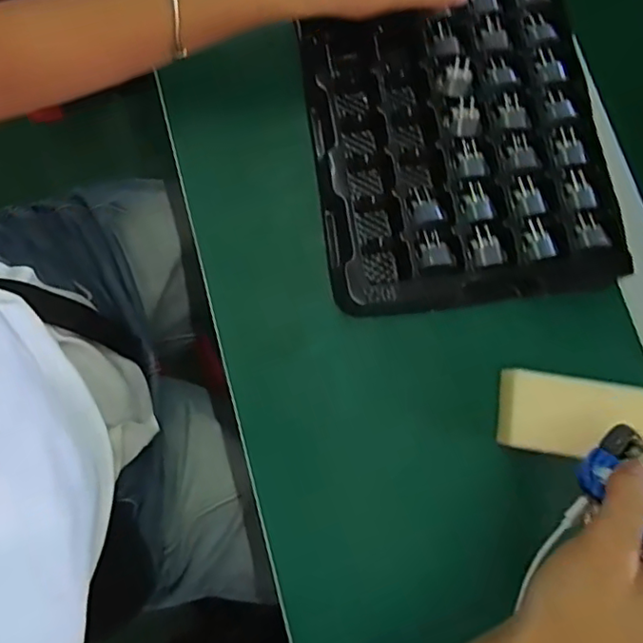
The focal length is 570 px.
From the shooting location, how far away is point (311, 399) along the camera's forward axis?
0.446 meters

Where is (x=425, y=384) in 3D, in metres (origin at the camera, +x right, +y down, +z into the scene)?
(0.077, 0.046, 0.444)

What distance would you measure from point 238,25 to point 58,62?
0.122 metres

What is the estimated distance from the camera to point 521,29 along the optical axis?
434mm

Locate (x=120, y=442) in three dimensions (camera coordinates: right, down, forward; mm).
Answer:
(-158, 94, 444)

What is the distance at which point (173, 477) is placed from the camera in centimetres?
53.0

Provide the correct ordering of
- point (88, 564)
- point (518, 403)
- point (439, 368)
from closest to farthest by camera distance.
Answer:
point (88, 564), point (518, 403), point (439, 368)

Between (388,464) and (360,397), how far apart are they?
0.168ft

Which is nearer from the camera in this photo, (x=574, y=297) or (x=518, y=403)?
(x=518, y=403)

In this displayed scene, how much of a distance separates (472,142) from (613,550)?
0.886 ft

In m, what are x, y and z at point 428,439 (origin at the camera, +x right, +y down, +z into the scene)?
(0.076, 0.084, 0.436)

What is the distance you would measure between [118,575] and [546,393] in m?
0.368

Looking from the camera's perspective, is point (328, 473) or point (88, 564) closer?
point (88, 564)

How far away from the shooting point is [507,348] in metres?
0.442

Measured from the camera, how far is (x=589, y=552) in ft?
1.055

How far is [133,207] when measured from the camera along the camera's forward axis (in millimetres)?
561

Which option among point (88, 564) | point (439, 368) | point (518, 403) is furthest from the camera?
point (439, 368)

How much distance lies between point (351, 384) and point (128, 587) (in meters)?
0.257

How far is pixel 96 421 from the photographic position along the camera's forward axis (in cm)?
42.6

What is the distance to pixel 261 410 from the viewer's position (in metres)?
0.445

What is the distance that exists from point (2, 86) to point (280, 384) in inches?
11.20

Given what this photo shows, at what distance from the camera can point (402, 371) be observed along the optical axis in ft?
1.465

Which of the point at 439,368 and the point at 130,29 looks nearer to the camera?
the point at 130,29
